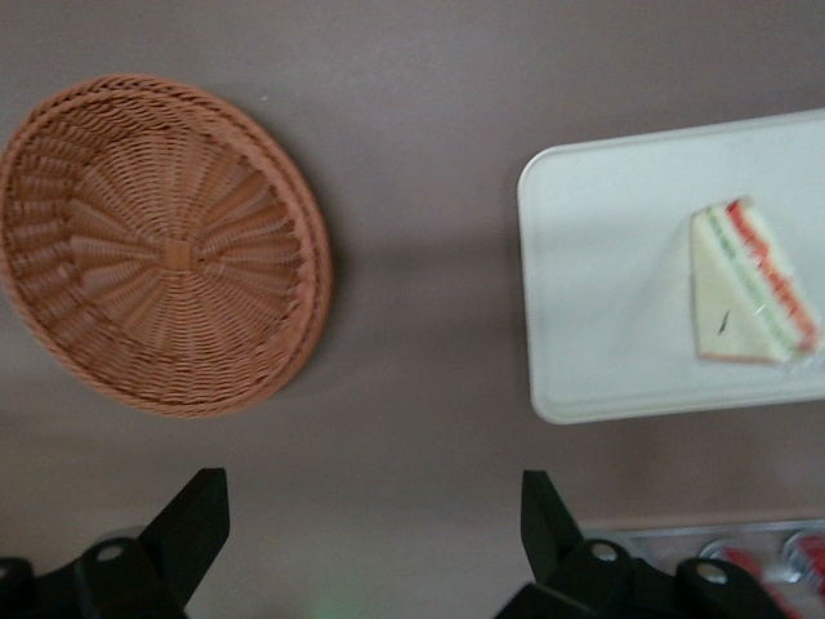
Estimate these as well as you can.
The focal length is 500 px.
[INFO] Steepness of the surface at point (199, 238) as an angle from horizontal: 2°
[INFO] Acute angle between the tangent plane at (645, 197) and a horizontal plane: 0°
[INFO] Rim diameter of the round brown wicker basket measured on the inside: 272mm
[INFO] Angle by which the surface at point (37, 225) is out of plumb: 32°
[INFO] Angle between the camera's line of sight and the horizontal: 72°
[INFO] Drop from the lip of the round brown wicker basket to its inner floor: 47mm
